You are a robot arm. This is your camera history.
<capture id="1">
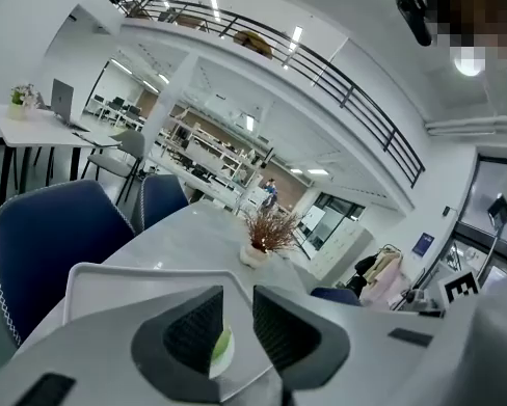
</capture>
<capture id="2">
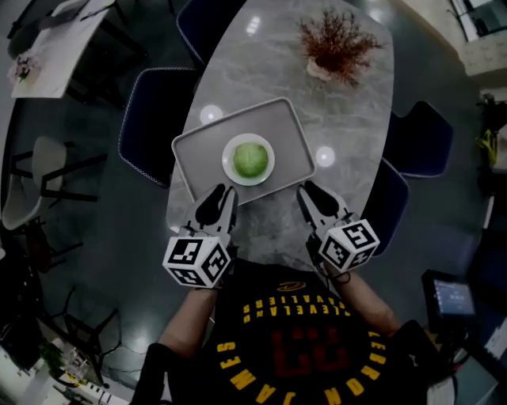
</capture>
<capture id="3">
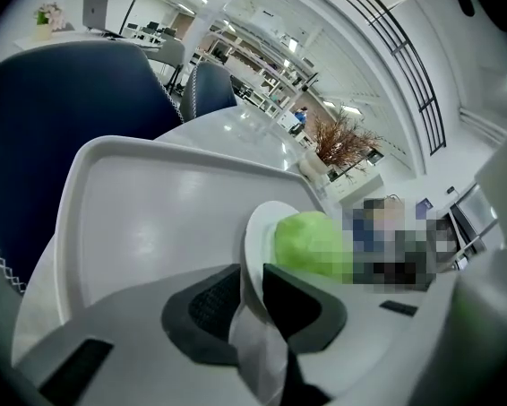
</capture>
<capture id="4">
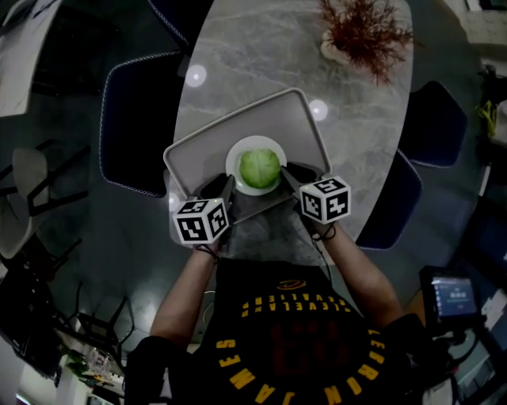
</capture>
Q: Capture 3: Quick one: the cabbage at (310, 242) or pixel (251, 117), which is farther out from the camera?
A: Pixel (251, 117)
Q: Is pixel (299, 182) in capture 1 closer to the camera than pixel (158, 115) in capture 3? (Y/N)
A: N
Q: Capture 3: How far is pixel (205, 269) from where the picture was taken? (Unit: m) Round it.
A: About 0.1 m
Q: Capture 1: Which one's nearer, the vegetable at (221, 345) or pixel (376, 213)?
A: The vegetable at (221, 345)
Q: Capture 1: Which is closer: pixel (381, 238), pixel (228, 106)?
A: Pixel (228, 106)
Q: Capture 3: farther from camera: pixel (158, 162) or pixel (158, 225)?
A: Pixel (158, 162)
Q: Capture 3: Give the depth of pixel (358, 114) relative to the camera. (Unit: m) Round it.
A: About 3.1 m
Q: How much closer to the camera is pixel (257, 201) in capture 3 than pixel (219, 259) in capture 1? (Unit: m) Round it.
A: 0.3 m
